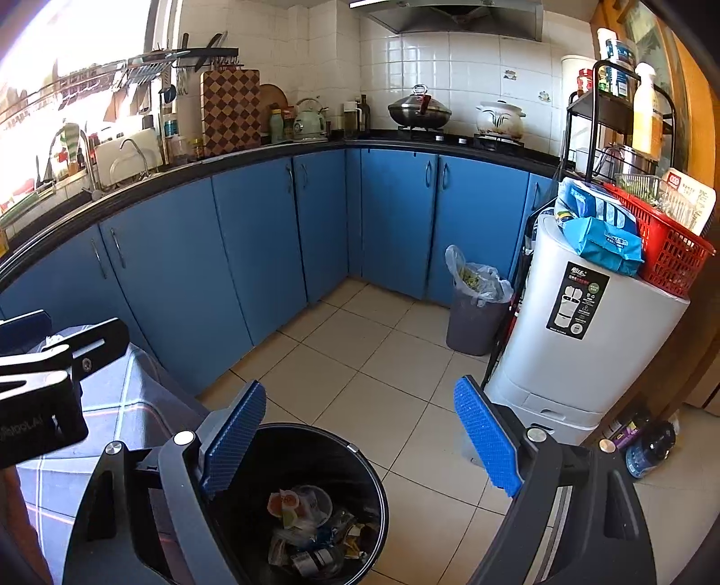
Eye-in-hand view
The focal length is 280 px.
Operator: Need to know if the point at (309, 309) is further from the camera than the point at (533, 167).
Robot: Yes.
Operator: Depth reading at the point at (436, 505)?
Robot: 0.618 meters.
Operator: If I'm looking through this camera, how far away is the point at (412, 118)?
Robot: 1.100 meters.
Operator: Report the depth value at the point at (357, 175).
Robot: 1.212 meters.
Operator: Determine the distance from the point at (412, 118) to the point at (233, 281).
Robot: 1.095 meters.
